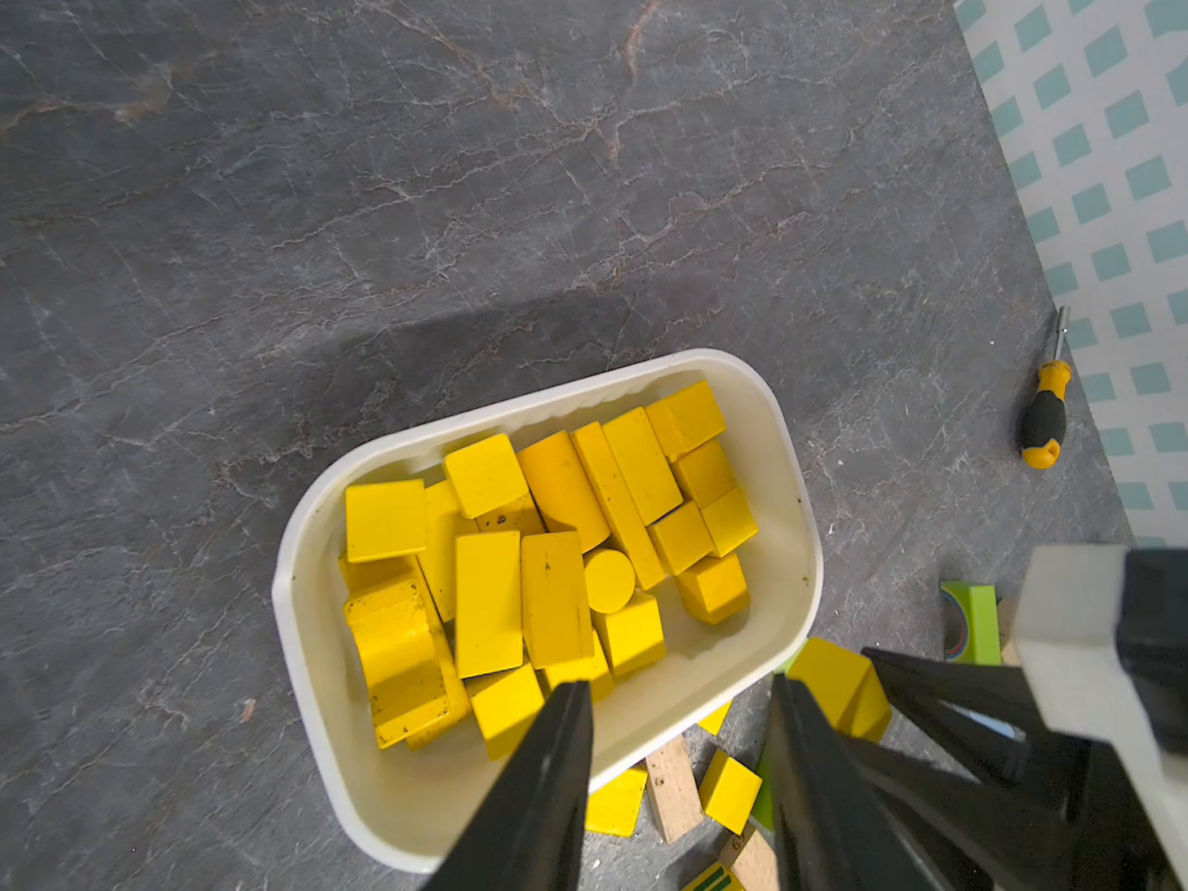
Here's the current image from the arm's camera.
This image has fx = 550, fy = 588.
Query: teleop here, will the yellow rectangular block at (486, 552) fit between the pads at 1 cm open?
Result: No.
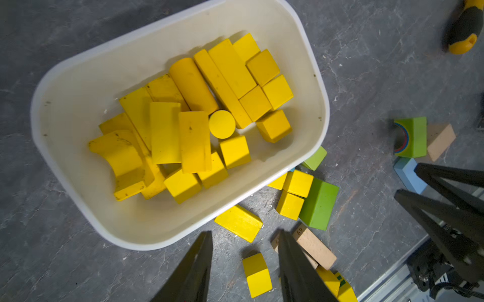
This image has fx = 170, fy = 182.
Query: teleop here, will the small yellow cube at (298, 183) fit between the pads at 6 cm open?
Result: Yes.
